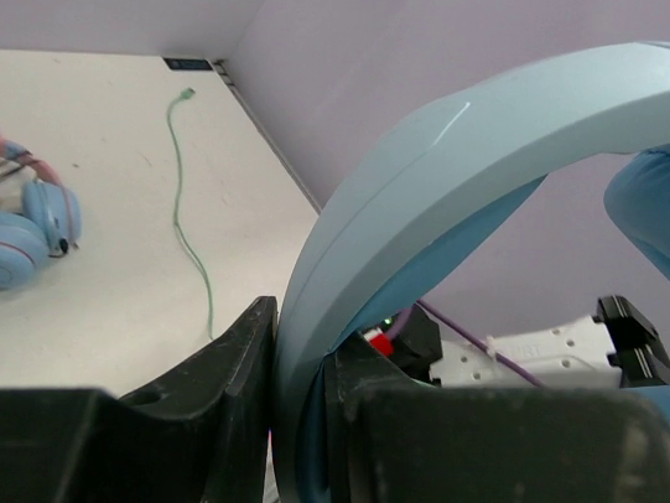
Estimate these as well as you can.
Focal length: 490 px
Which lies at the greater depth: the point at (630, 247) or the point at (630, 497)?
point at (630, 247)
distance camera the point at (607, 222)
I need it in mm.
731
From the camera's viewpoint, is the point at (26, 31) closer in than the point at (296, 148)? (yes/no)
Yes
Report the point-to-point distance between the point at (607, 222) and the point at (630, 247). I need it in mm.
48
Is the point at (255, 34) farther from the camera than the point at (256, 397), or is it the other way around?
point at (255, 34)
